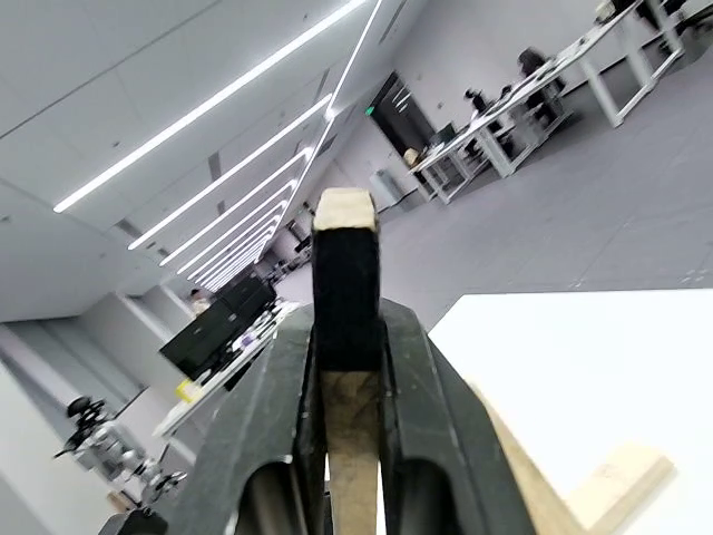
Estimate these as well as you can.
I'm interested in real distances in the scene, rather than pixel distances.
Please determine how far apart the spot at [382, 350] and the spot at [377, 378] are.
Approx. 7 mm
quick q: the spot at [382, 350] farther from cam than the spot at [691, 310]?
No
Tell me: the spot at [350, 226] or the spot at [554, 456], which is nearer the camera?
The spot at [350, 226]
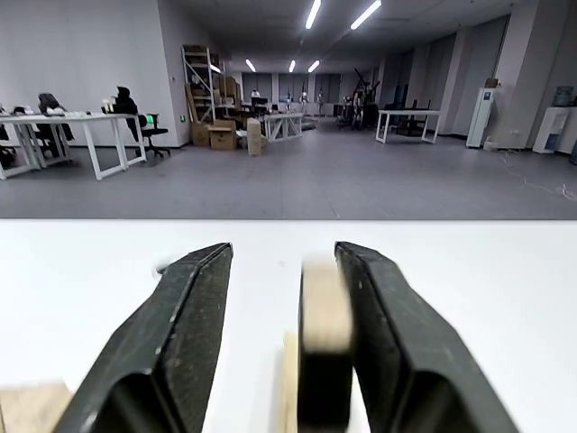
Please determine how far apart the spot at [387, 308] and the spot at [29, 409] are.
Approx. 202 mm
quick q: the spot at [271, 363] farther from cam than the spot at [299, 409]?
Yes
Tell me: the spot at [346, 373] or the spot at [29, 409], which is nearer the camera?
The spot at [346, 373]
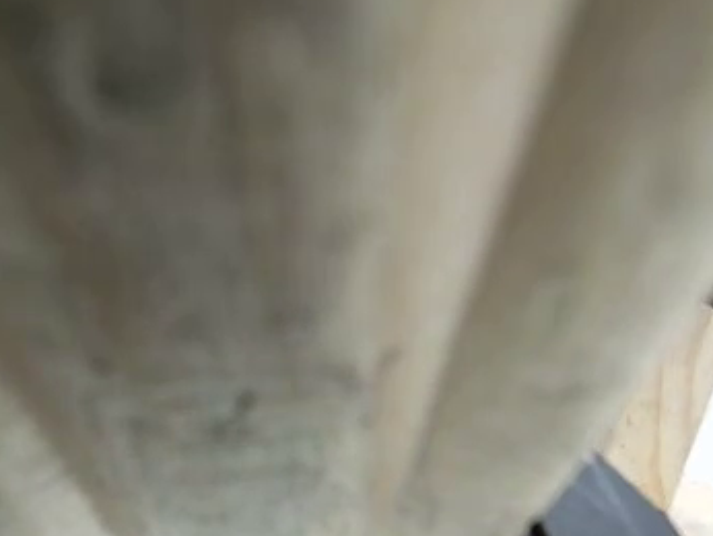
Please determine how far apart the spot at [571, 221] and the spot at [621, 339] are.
Approx. 12 mm
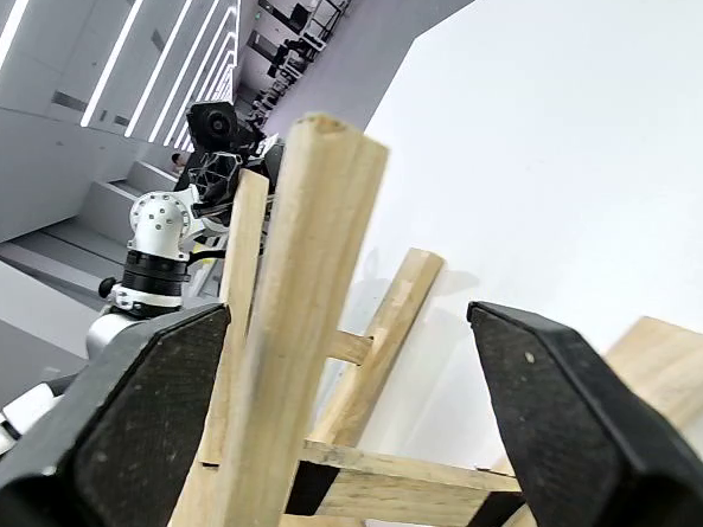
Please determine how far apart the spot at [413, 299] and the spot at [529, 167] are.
Approx. 146 mm
